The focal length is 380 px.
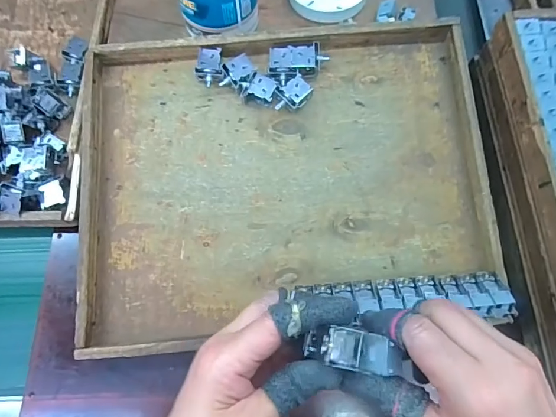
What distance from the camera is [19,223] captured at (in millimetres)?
473

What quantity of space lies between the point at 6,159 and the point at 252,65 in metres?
0.348

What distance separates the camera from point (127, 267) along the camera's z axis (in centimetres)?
46.8

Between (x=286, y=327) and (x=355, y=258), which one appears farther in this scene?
(x=355, y=258)

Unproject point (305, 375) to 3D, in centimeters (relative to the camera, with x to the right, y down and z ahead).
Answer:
(1.6, 10.0, 22.7)

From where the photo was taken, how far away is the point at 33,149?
0.477 meters

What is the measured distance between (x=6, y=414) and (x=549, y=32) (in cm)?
78.1

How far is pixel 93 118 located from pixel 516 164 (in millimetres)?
526

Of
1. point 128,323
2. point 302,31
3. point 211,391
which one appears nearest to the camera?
point 211,391

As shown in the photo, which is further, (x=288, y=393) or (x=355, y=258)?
(x=355, y=258)

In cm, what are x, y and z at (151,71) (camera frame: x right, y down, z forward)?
(-17.3, -18.8, 51.7)

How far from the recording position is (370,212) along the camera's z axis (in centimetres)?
48.2

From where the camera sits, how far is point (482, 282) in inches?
17.13

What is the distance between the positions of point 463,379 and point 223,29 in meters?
0.492

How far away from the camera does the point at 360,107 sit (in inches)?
19.89

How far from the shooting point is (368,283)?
1.434 feet

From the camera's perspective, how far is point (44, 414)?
0.430 metres

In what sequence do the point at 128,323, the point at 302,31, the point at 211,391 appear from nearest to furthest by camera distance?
the point at 211,391 < the point at 128,323 < the point at 302,31

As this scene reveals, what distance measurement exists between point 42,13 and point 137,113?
26.1 cm

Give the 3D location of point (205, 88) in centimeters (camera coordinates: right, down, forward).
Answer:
(-9.8, -16.1, 50.8)

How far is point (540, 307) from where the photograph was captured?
0.423 m

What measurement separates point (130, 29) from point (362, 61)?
340 millimetres

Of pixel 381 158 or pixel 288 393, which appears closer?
pixel 288 393
